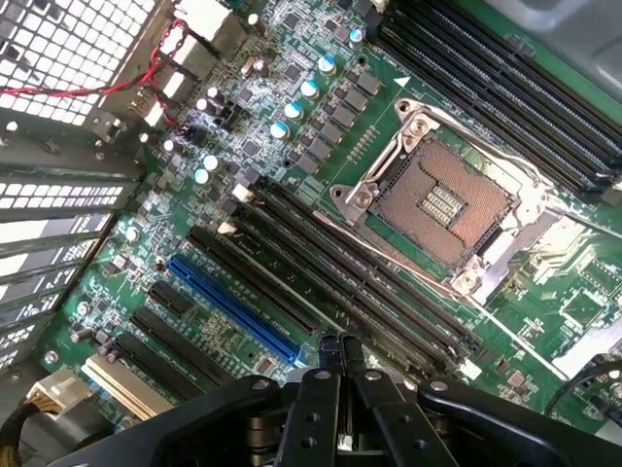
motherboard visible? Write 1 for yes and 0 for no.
1
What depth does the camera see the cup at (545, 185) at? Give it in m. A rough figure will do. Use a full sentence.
No cup in view, so I can't say.
